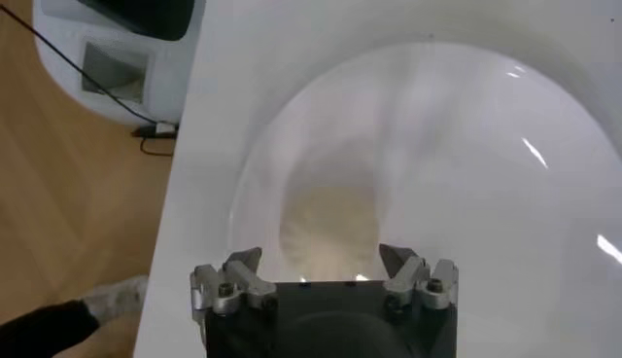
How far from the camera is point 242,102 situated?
28.0cm

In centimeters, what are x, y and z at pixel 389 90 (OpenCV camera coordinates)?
(6.1, -7.5, 25.6)

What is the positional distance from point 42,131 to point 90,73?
0.45 meters

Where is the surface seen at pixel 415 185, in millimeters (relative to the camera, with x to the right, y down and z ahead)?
(86, 0, 269)

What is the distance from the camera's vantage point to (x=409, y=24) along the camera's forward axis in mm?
277

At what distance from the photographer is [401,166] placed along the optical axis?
0.882 feet

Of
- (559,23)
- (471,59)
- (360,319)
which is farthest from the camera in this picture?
(559,23)

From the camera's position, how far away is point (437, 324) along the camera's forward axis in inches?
5.61

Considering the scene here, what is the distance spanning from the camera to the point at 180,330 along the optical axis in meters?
0.28

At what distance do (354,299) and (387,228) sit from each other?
122 mm

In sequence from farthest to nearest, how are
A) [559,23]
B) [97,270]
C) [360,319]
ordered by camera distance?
1. [97,270]
2. [559,23]
3. [360,319]

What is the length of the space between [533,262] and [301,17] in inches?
11.28

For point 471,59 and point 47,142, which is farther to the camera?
point 47,142

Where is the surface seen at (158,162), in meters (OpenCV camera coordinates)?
(-0.522, -0.074, 1.078)

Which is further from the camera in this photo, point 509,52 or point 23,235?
point 23,235

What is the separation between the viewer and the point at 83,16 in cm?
80.1

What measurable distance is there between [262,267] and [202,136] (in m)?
0.12

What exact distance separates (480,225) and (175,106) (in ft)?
2.59

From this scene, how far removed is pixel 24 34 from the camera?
3.625 ft

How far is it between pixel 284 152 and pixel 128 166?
1.02 m

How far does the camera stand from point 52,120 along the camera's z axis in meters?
1.10

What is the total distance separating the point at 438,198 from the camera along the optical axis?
0.882ft

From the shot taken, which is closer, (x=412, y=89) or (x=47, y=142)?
(x=412, y=89)
